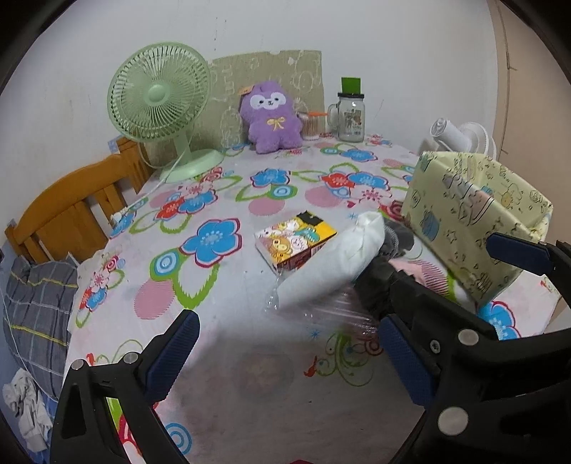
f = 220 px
Can you tell how far the spot at (320, 349) is from the camera? No need to be exact. 0.16 meters
Can you tell how far the spot at (360, 203) is from the camera? No need to be exact. 0.30 meters
Can you tell how far the spot at (394, 287) is from the camera? No need to be exact. 0.09 meters
Can you tell how far the spot at (221, 396) is from the camera? No need to be exact. 0.13 meters
Can you tell how far the spot at (322, 240) is from the camera? No need to be exact. 0.22 meters
Can you tell how far the spot at (164, 188) is from the camera? No need to be exact. 0.42 meters
How far does the camera sit from the spot at (363, 291)? No need to be exact. 0.15 meters
